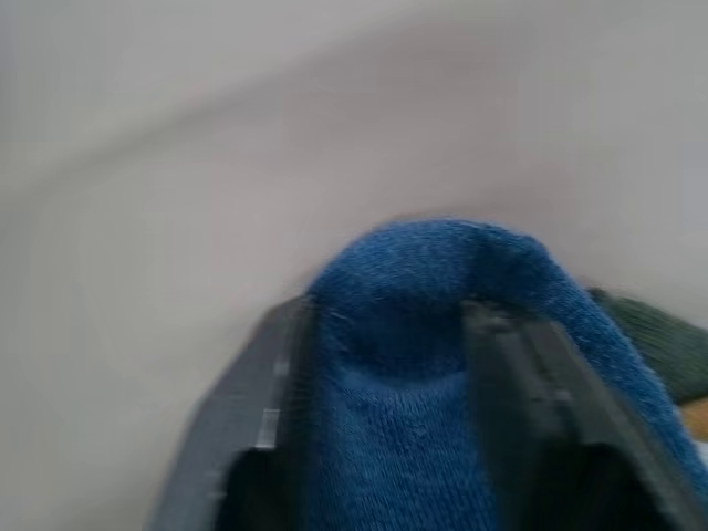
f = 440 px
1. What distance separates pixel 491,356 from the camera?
~0.075 metres
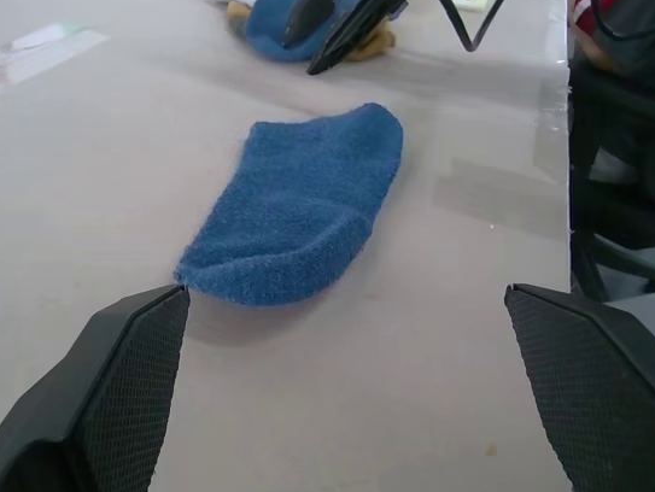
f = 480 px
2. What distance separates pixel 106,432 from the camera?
~0.061 metres
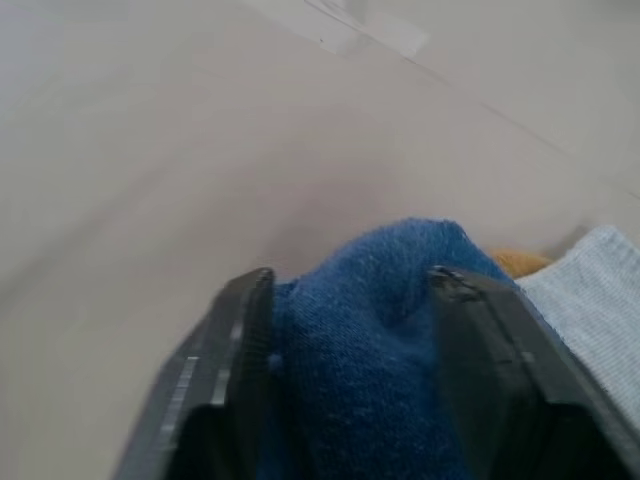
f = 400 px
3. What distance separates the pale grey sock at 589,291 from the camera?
~0.146 metres
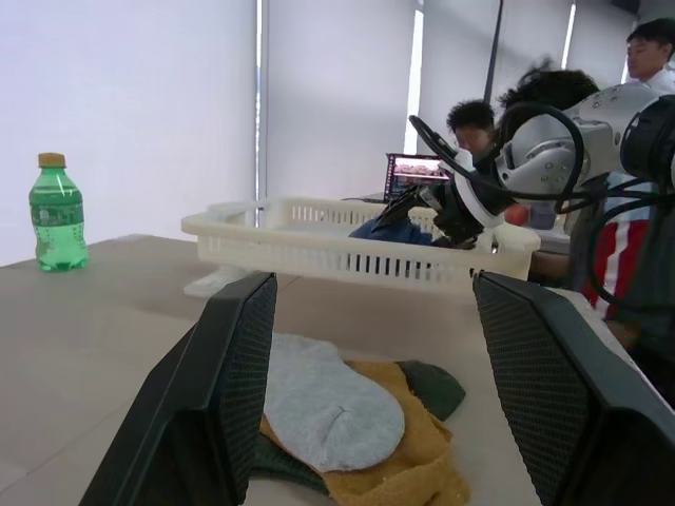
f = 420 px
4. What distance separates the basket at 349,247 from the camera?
~0.419 metres
